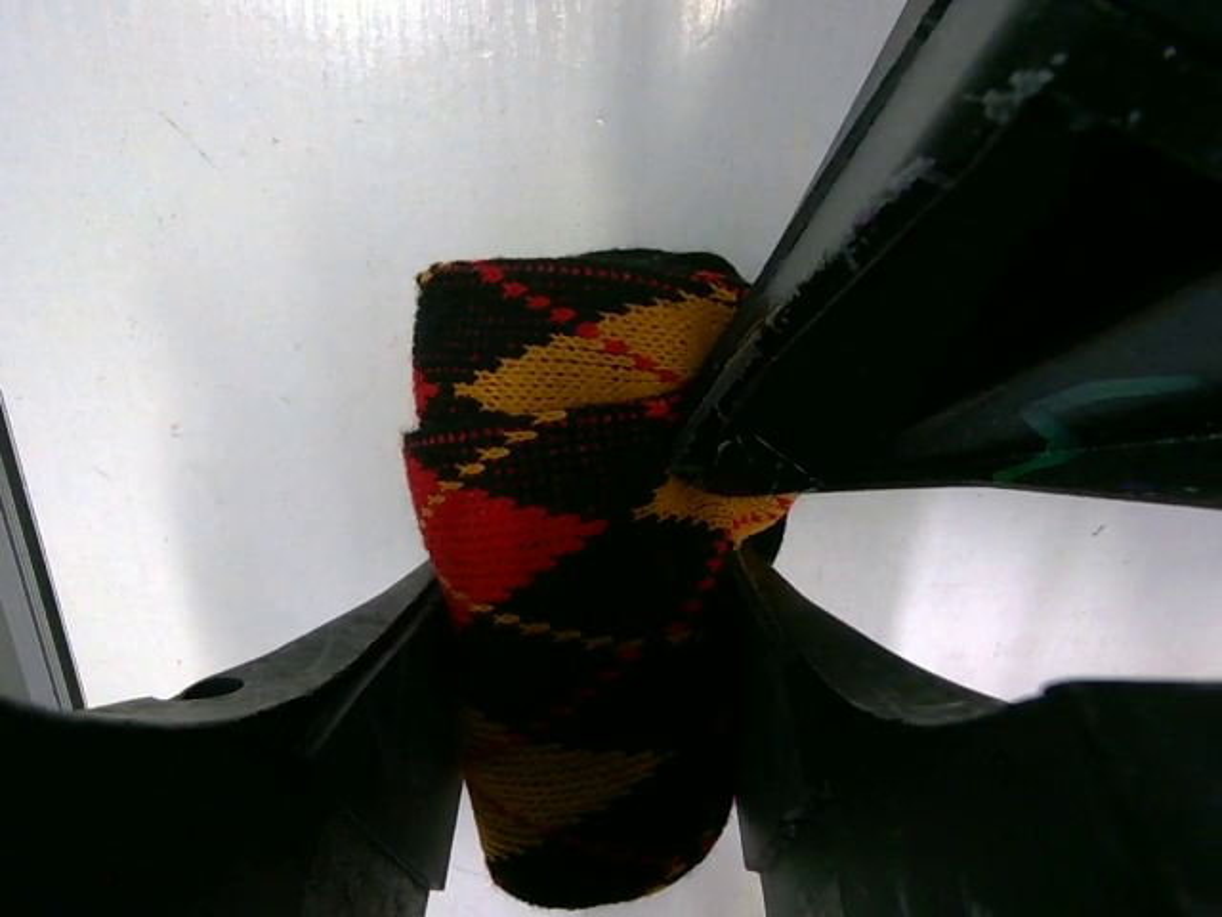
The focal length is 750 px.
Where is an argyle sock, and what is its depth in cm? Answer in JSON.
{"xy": [573, 574], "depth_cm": 10.0}
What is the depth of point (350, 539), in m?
0.147
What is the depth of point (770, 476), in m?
0.102
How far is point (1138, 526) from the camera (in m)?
0.161
